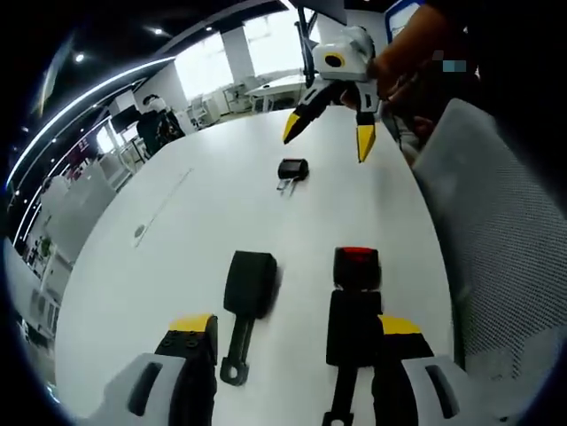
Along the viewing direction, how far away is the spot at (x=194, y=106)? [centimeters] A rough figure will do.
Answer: 325 cm.
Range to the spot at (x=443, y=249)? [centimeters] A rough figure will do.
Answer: 21 cm.
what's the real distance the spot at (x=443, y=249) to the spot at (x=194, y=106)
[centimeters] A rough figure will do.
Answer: 483 cm.
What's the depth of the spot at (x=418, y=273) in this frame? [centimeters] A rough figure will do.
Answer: 18 cm.
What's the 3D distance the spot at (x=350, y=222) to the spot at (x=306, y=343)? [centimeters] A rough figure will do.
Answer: 17 cm.
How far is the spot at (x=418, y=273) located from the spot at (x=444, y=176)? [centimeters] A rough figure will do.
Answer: 18 cm.
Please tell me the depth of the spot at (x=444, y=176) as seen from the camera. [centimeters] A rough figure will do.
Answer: 23 cm.
